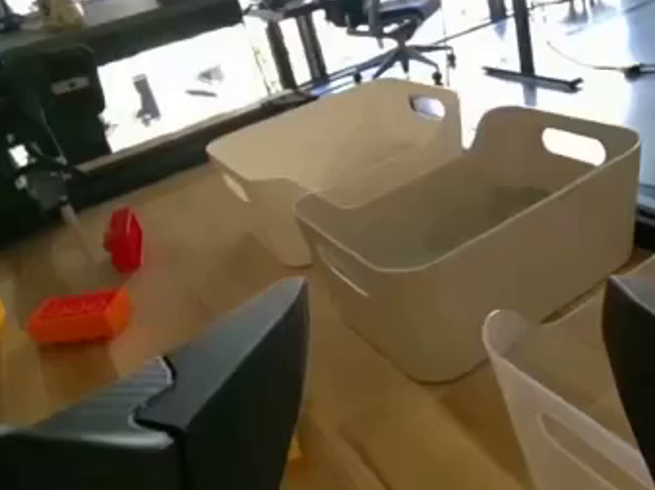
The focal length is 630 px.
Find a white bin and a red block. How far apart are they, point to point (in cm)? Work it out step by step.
White bin: pixel (363, 138), depth ≈ 62.6 cm
Red block: pixel (123, 241), depth ≈ 53.4 cm
Gap in the image plane ≈ 22.2 cm
Depth gap = 62.6 − 53.4 = 9.2 cm
Total distance = √(gap in the image plane² + depth gap²) = √(22.2² + 9.2²) = 24.0 cm
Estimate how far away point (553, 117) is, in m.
0.440
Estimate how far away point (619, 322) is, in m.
0.099
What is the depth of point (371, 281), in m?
0.326
